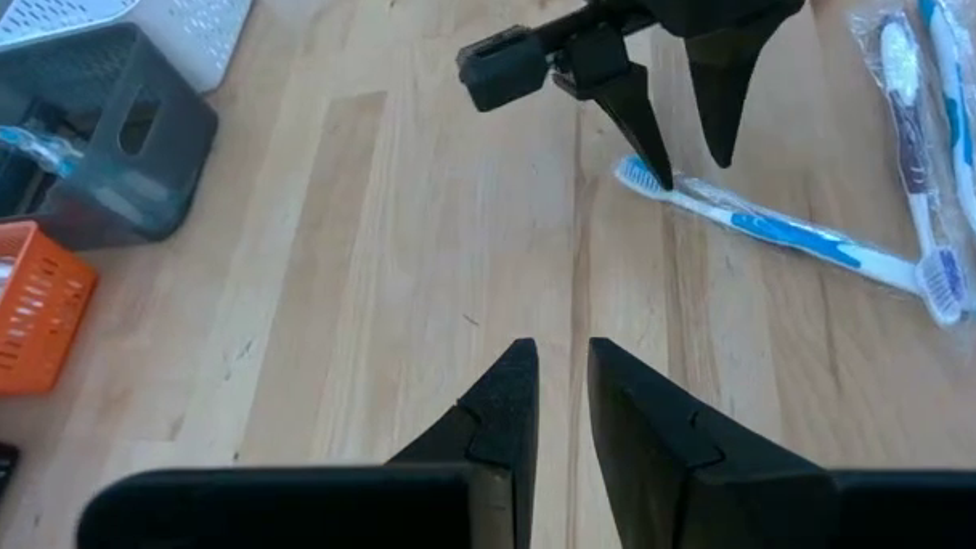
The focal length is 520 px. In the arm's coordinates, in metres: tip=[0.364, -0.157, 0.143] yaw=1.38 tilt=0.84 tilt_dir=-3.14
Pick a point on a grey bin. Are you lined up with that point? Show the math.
Grey bin: at (114, 100)
Where the gripper would land, going straight down: (602, 450)
Gap right in the picture ≈ -0.285 m
Gap up in the picture ≈ 0.212 m
Picture right, in the arm's axes = (cos(yaw), sin(yaw)) = (cos(1.38), sin(1.38)) = (0.190, 0.982)
Picture up, in the arm's axes = (-sin(yaw), cos(yaw)) = (-0.982, 0.190)
Move = gap right × picture right + gap up × picture up = -0.285 × (0.190, 0.982) + 0.212 × (-0.982, 0.190) = (-0.262, -0.240) m
Target = tip + move = (0.364, -0.157) + (-0.262, -0.240) = (0.102, -0.397) m
Length of the move = √((-0.262)² + (-0.240)²) = 0.355 m
Lined up (within 0.02 m)? 0.355 ≥ 0.02, so no
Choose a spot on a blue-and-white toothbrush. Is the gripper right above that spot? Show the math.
Blue-and-white toothbrush: at (764, 225)
Where the gripper would land, going straight down: (602, 450)
Gap right in the picture ≈ 0.090 m
Gap up in the picture ≈ 0.103 m
Picture right, in the arm's axes = (cos(yaw), sin(yaw)) = (cos(1.38), sin(1.38)) = (0.190, 0.982)
Picture up, in the arm's axes = (-sin(yaw), cos(yaw)) = (-0.982, 0.190)
Move = gap right × picture right + gap up × picture up = 0.090 × (0.190, 0.982) + 0.103 × (-0.982, 0.190) = (-0.084, 0.108) m
Target = tip + move = (0.364, -0.157) + (-0.084, 0.108) = (0.280, -0.049) m
Length of the move = √((-0.084)² + 0.108²) = 0.137 m
Lined up (within 0.02 m)? 0.137 ≥ 0.02, so no
